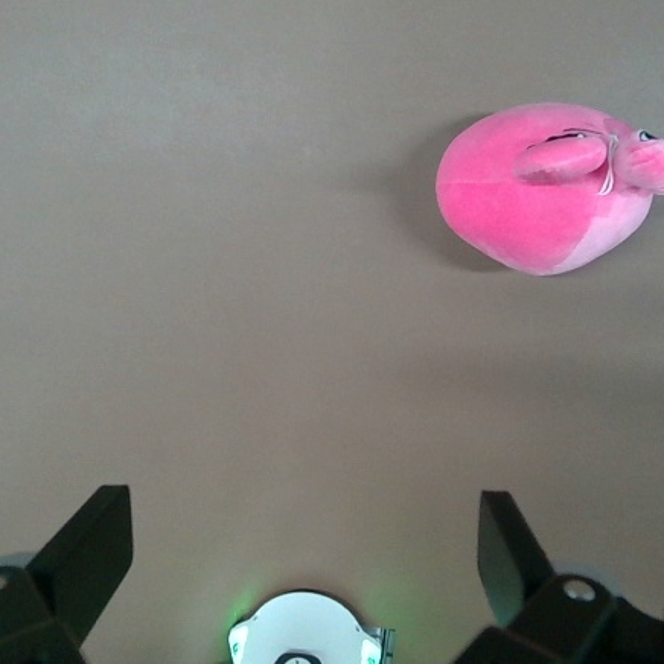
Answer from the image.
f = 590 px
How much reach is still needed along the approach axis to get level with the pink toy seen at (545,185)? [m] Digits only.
0.304
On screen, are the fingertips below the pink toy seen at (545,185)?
yes
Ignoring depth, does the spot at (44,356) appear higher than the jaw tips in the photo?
yes
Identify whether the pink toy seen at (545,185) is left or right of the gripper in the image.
right
